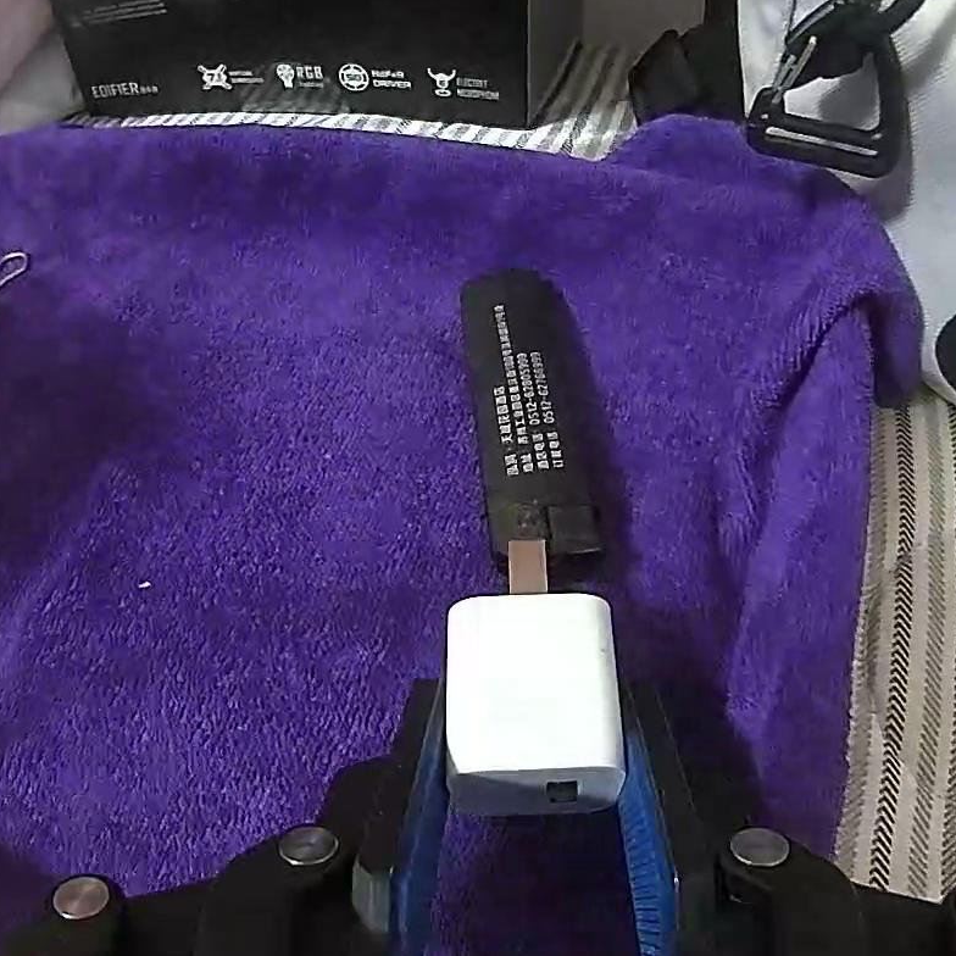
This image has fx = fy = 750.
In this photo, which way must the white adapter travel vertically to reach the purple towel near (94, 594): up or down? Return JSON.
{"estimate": "up"}

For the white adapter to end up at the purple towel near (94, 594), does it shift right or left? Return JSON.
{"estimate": "left"}

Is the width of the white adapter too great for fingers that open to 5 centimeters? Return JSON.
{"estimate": false}

